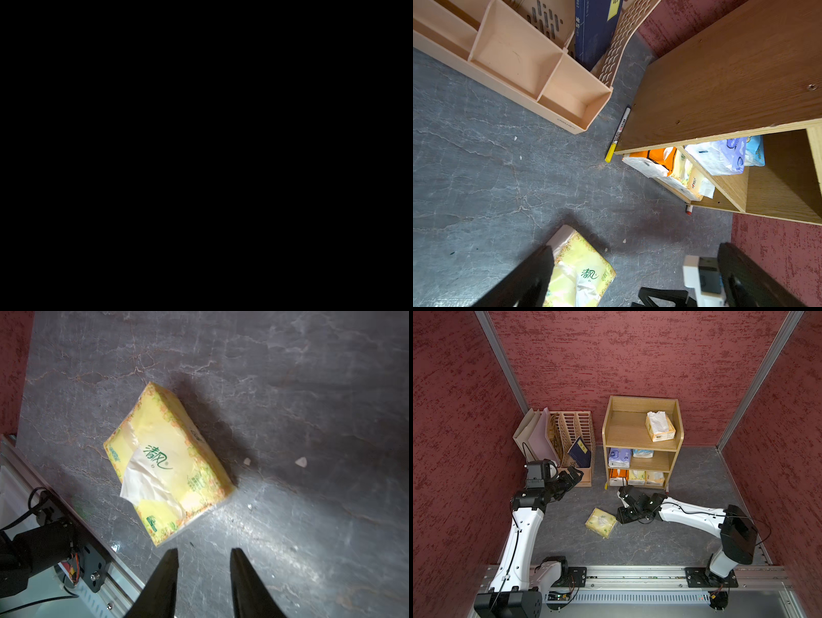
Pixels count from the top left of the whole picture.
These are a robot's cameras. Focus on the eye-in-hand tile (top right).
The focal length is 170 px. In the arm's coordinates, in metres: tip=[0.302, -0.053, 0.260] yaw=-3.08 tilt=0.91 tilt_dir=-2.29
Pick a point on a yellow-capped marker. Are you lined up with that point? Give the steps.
Yellow-capped marker: pixel (616, 137)
Spot straight below the gripper: (531, 203)
Error right in the image: about 0.156 m
Error up in the image: about 0.124 m
Image right, in the arm's axes = (cos(yaw), sin(yaw)) = (cos(-3.08), sin(-3.08)) = (-0.998, -0.062)
Image up, in the arm's axes = (-sin(yaw), cos(yaw)) = (0.062, -0.998)
Move = error right * image right + error up * image up = 0.156 * (-0.998, -0.062) + 0.124 * (0.062, -0.998) = (-0.148, -0.133) m
Goal = tip + move = (0.302, -0.053) + (-0.148, -0.133) = (0.154, -0.186) m
Length of the move = sqrt((-0.148)^2 + (-0.133)^2) = 0.199 m
Lined up (within 0.02 m)? 0.199 >= 0.02, so no
